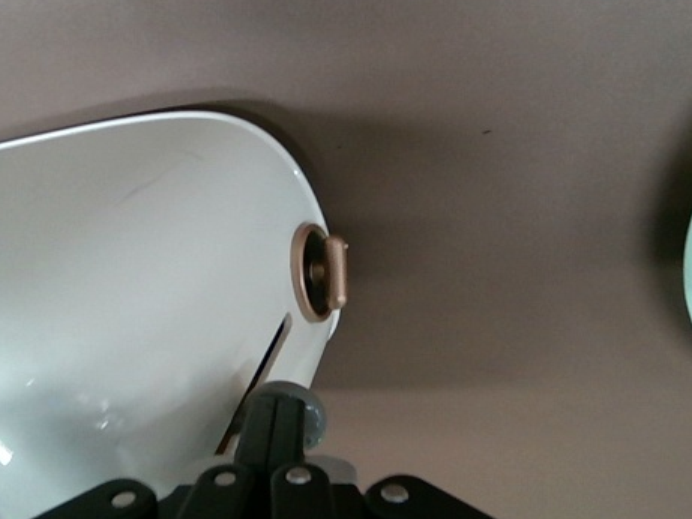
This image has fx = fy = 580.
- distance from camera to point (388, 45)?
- 22 centimeters
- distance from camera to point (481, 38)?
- 21 centimeters
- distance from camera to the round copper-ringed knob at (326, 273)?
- 23 centimeters
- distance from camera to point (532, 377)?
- 29 centimeters
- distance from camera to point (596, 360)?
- 28 centimeters
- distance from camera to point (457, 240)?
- 26 centimeters
